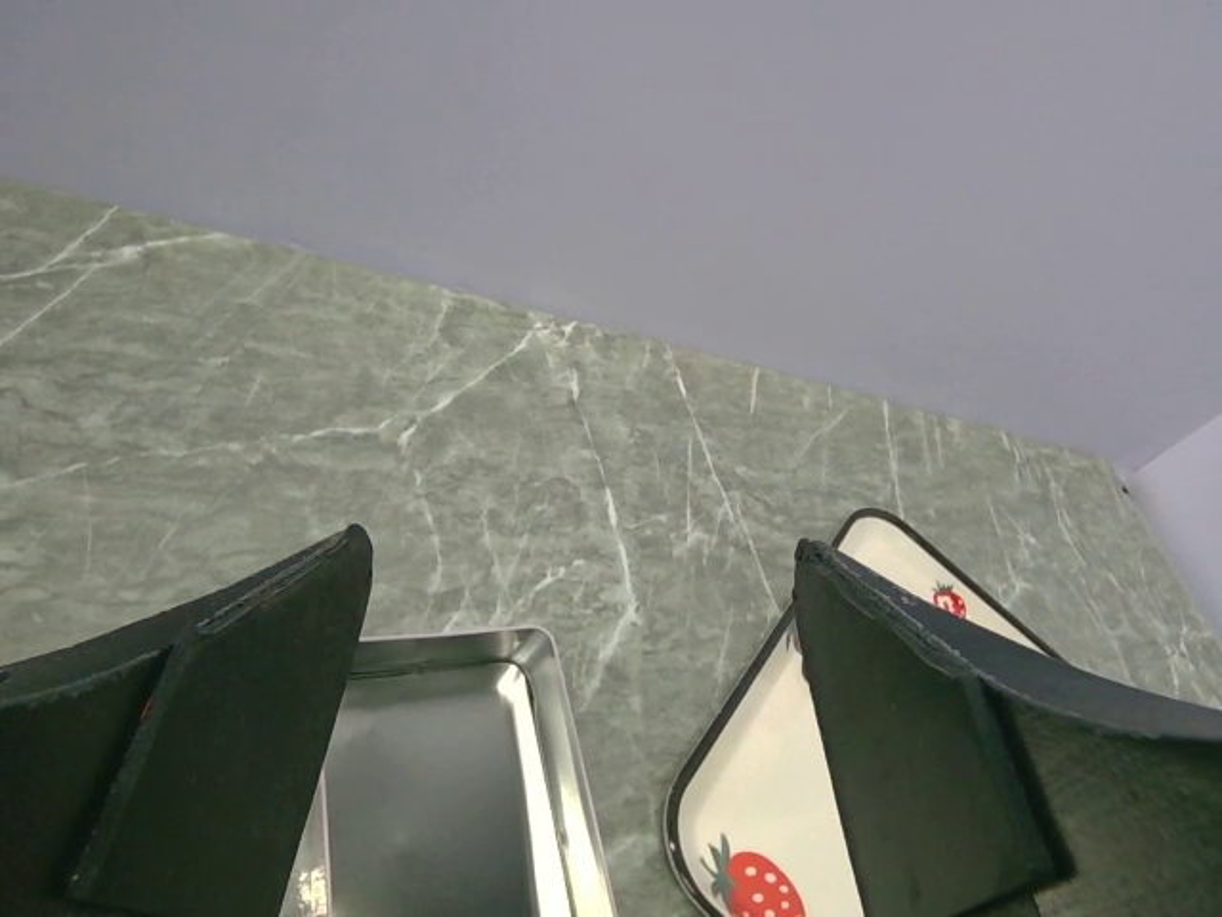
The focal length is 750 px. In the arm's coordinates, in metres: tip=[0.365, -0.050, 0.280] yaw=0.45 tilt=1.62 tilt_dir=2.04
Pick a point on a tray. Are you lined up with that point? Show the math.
Tray: pixel (753, 816)
Where the gripper would land, going straight down: (367, 869)
Error right in the image ≈ 0.202 m
Error up in the image ≈ 0.048 m
Image right, in the arm's axes = (cos(yaw), sin(yaw)) = (cos(0.45), sin(0.45)) = (0.900, 0.435)
Image up, in the arm's axes = (-sin(yaw), cos(yaw)) = (-0.435, 0.900)
Move = error right * image right + error up * image up = 0.202 * (0.900, 0.435) + 0.048 * (-0.435, 0.900) = (0.161, 0.131) m
Goal = tip + move = (0.365, -0.050) + (0.161, 0.131) = (0.526, 0.081) m
Distance to move = sqrt(0.161^2 + 0.131^2) = 0.208 m
Lined up (within 0.02 m)? 0.208 >= 0.02, so no
